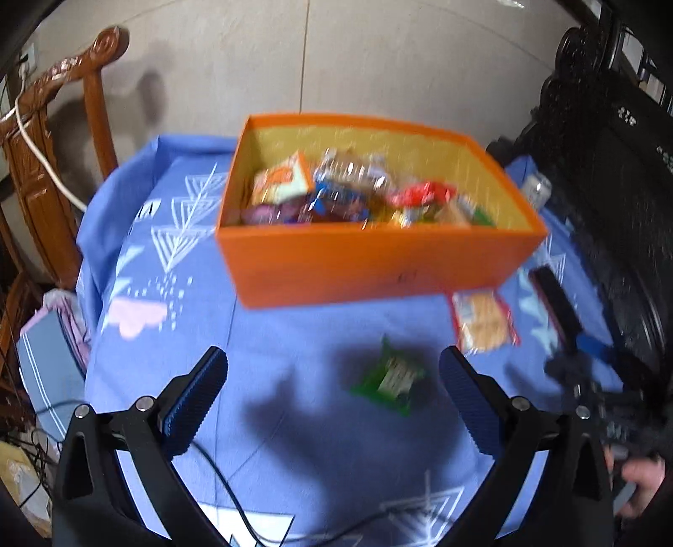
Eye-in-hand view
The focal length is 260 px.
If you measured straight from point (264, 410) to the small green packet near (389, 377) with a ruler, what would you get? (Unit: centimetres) 11.5 centimetres
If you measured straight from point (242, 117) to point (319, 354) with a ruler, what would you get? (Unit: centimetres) 43.4 centimetres
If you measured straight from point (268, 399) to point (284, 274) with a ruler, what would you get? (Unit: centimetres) 11.4 centimetres
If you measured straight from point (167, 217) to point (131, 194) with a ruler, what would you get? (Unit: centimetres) 9.9 centimetres
